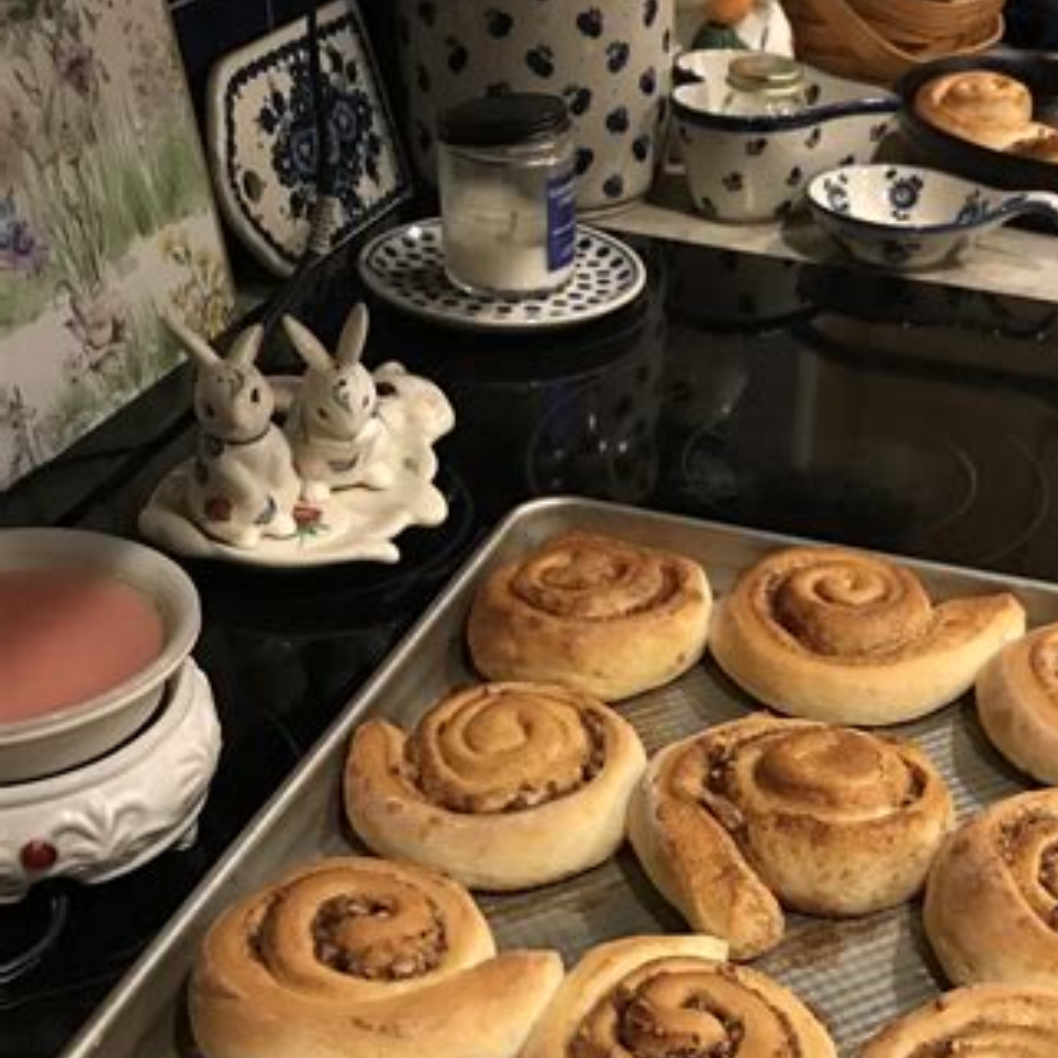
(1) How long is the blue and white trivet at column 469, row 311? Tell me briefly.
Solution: I'd say 0.16 meters.
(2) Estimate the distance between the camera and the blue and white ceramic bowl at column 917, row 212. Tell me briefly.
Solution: 1.73 meters.
